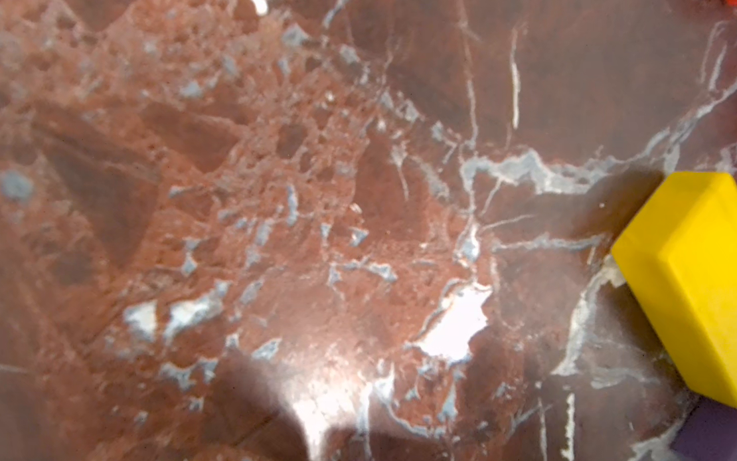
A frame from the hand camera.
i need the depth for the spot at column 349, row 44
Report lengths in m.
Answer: The spot at column 349, row 44 lies at roughly 0.090 metres from the camera.
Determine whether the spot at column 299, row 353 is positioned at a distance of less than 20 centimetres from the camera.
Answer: Yes
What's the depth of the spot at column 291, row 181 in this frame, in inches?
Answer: The distance between the lens and the spot at column 291, row 181 is 3.5 inches.
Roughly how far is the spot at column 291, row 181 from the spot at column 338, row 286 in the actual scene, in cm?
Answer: The real-world distance between the spot at column 291, row 181 and the spot at column 338, row 286 is approximately 2.3 centimetres.
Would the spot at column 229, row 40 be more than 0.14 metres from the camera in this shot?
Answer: No
